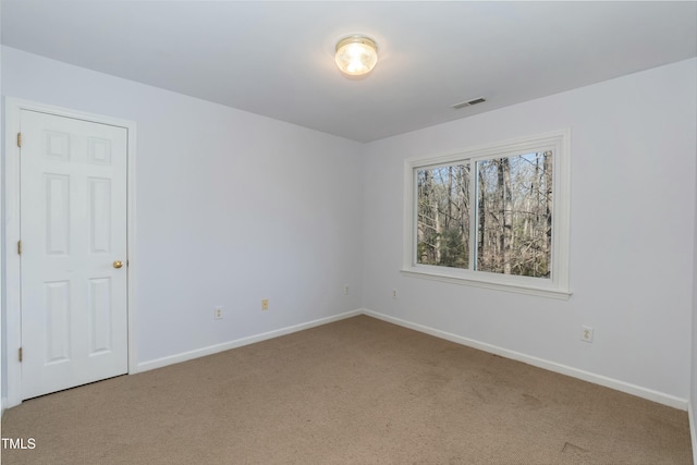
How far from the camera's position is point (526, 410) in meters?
2.30

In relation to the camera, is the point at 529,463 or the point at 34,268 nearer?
the point at 529,463

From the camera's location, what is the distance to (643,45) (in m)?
2.12

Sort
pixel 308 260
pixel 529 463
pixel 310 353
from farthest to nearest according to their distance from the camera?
1. pixel 308 260
2. pixel 310 353
3. pixel 529 463

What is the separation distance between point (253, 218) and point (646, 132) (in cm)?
348

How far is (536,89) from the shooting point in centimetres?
281

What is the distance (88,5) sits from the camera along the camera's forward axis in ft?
5.97

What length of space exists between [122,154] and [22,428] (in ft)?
6.53

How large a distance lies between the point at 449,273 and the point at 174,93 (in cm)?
334

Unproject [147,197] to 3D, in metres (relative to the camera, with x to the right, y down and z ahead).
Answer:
(-1.74, -0.30, 2.86)

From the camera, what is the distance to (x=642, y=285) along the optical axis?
2486 millimetres

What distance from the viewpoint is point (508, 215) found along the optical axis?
132 inches

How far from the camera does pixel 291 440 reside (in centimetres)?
198

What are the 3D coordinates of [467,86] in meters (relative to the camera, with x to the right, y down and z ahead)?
(1.00, -1.22, 2.77)

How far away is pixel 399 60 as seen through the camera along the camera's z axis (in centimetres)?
234

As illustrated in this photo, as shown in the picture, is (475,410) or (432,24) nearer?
(432,24)

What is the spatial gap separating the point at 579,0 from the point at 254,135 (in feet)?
9.44

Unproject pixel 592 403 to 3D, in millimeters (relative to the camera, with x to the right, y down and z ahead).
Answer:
(1773, 1240, 2395)

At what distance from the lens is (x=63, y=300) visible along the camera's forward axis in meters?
2.51

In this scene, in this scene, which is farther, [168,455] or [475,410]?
[475,410]

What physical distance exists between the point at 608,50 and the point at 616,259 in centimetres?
153

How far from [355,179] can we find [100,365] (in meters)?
3.41

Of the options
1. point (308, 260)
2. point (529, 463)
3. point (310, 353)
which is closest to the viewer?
point (529, 463)
